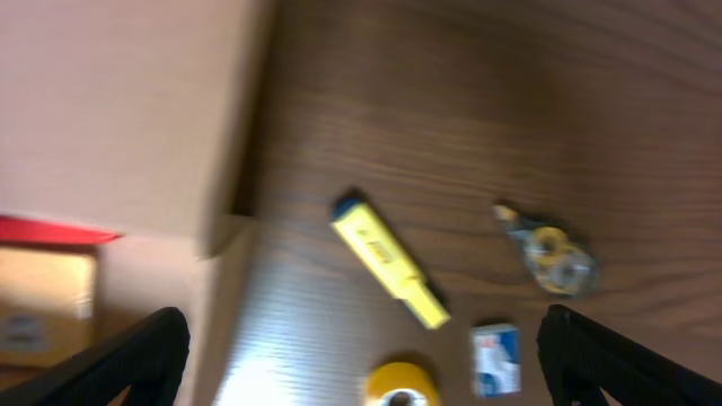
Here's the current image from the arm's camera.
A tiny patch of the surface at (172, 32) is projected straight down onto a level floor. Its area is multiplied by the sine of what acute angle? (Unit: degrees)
85°.
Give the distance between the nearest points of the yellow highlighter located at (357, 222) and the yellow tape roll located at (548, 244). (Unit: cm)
7 centimetres.
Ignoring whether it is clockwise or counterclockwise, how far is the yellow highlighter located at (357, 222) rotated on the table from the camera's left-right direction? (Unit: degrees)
51°.
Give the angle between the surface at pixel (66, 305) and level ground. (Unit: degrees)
2°.
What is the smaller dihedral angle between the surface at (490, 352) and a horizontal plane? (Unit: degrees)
4°.
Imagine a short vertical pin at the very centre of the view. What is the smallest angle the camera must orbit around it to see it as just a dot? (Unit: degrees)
9°.
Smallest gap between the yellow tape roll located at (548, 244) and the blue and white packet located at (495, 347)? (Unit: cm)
5 centimetres.
